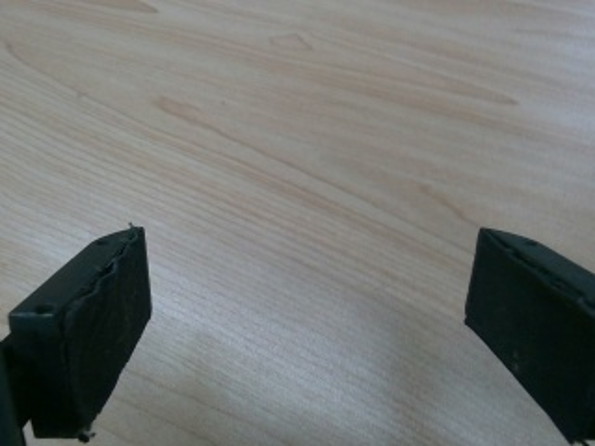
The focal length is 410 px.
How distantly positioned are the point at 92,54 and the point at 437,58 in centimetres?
16.4

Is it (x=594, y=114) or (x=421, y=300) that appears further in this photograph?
(x=594, y=114)

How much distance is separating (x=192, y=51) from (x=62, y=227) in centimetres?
10.2

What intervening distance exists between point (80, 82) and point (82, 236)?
0.081 m

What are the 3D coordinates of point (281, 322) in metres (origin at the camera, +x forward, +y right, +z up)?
(0.131, -0.005, -0.032)

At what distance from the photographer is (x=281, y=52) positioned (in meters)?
0.190

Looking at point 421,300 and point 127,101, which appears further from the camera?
point 127,101

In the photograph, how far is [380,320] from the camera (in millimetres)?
132

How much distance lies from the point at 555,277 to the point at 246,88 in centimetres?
14.3

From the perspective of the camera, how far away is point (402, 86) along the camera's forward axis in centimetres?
18.1

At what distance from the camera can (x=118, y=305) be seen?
78 millimetres

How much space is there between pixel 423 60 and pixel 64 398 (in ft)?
0.620

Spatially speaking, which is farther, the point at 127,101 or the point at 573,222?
the point at 127,101

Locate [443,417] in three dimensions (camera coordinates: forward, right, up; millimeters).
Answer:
(120, 42, -57)

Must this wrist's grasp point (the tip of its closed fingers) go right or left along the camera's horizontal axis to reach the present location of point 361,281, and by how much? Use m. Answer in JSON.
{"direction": "right", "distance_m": 0.019}

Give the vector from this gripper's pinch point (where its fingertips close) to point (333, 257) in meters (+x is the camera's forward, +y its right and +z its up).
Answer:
(0.029, 0.010, -0.006)

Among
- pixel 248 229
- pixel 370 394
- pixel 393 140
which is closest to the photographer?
pixel 370 394

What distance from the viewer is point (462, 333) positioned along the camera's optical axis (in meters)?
0.131

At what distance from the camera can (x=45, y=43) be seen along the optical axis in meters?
0.192

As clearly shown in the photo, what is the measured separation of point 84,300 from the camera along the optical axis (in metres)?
0.065

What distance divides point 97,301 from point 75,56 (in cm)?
16.8

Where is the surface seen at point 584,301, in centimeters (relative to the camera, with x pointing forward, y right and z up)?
(6.9, 4.7, -1.3)

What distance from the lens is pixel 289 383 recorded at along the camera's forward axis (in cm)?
12.2

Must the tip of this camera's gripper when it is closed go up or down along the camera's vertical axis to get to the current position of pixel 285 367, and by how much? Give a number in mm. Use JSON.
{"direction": "down", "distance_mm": 38}

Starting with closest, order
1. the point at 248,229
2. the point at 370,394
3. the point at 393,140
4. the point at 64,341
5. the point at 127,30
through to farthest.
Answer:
the point at 64,341
the point at 370,394
the point at 248,229
the point at 393,140
the point at 127,30

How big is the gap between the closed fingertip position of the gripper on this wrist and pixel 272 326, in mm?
34

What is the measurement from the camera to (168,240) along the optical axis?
0.144 m
